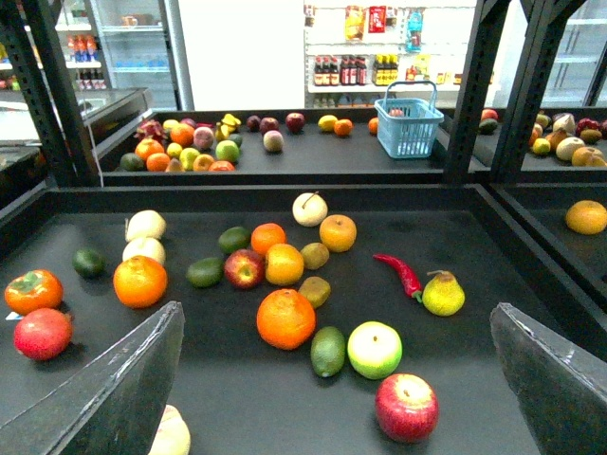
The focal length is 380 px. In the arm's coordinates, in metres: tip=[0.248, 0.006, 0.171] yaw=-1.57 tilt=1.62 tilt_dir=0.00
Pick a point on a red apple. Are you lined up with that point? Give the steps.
Red apple: at (407, 409)
Where the gripper would land if lowered straight down: below the image
Offset right in the image: about 0.112 m
Offset up in the image: about 0.237 m
Image right, in the arm's axes = (cos(yaw), sin(yaw)) = (cos(-1.57), sin(-1.57)) = (0.001, -1.000)
Image up, in the arm's axes = (-sin(yaw), cos(yaw)) = (1.000, 0.001)
Move = offset right * image right + offset up * image up = 0.112 * (0.001, -1.000) + 0.237 * (1.000, 0.001) = (0.237, -0.112) m
New position = tip + move = (0.248, 0.006) + (0.237, -0.112) = (0.485, -0.106) m
Distance to move = sqrt(0.237^2 + (-0.112)^2) = 0.262 m
Lined up (within 0.02 m)? 0.262 >= 0.02, so no
